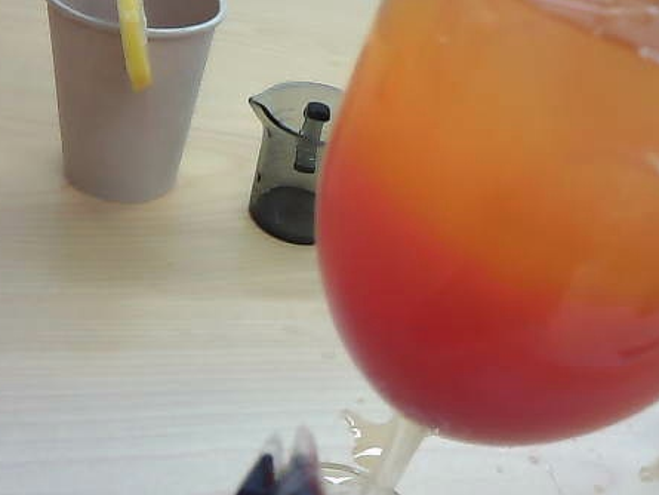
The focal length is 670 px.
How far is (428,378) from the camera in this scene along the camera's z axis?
0.349 feet

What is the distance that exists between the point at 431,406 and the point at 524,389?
1.8cm

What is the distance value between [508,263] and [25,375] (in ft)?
0.676

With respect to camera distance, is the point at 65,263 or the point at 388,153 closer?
the point at 388,153

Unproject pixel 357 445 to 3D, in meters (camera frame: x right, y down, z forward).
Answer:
(0.011, 0.073, 0.254)

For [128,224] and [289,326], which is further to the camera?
[128,224]

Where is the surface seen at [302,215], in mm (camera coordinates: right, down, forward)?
(-13, -15, 322)

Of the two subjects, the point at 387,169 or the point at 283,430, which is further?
the point at 283,430

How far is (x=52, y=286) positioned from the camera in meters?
0.275

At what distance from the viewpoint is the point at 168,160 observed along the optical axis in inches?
12.62

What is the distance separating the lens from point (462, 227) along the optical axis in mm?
89

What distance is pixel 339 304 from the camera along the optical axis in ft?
0.381

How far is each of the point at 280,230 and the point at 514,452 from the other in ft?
0.473

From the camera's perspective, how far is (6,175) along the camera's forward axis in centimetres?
31.8

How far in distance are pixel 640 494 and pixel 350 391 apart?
0.121m

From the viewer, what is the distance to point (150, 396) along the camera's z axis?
248 millimetres

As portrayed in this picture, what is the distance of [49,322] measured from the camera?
26.2 cm
